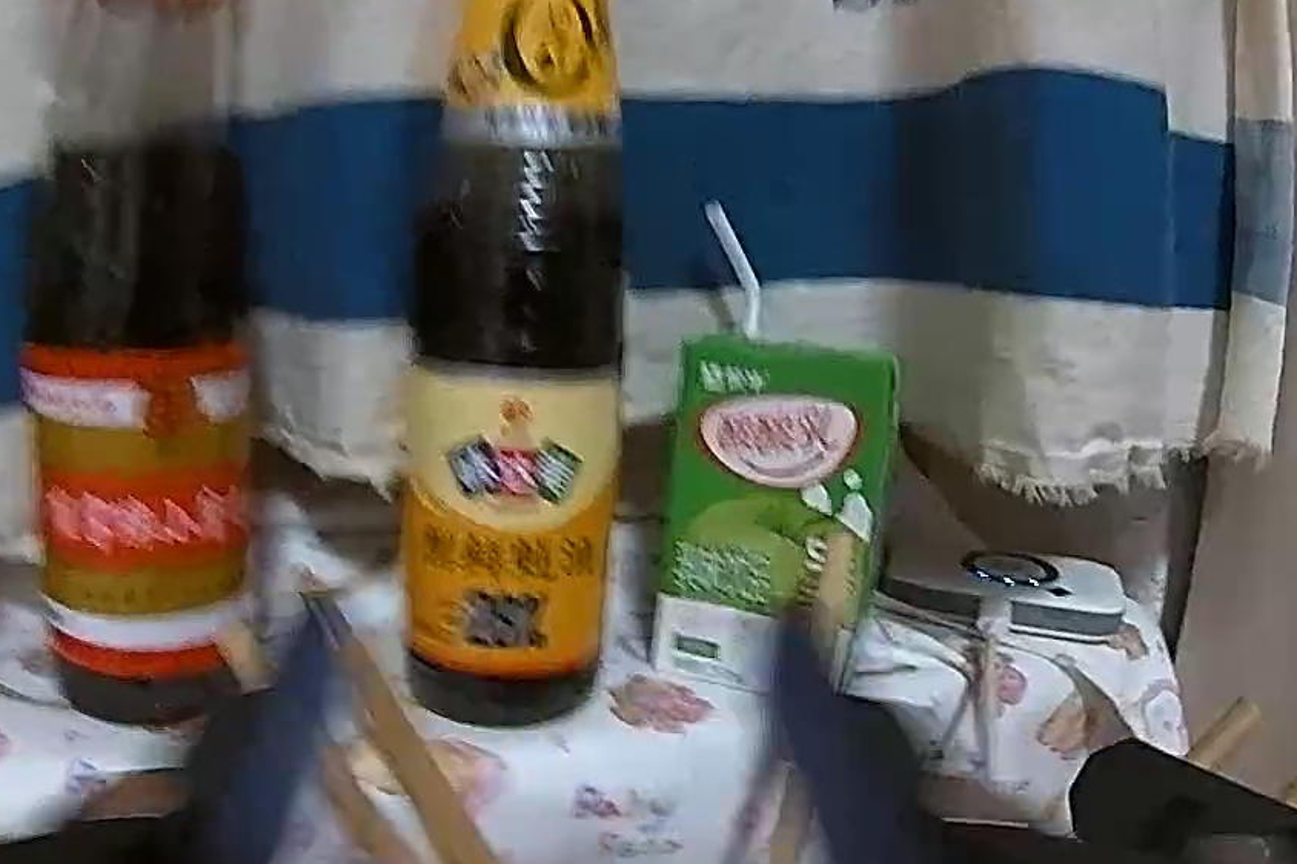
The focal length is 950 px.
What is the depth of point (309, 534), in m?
0.326
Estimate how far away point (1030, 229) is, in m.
0.233
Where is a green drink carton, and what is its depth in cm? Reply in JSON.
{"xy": [782, 443], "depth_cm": 27.0}
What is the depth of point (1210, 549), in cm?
30.7
